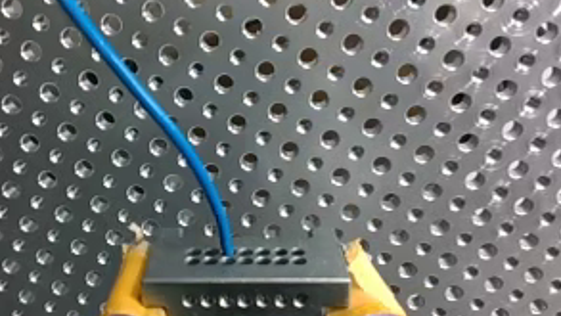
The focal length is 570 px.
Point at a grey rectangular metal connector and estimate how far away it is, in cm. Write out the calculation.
Position in the image: (274, 284)
Edge pixels: (144, 281), (349, 281)
Size in pixels = 349 - 144 = 205 px
Physical size ≈ 4.0 cm
Depth = focal length * physical size / size in pixels = 570 * 4.0 / 205 = 11.1 cm
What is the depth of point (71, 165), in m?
0.285
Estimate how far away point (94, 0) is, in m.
0.254
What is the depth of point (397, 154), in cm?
27.4
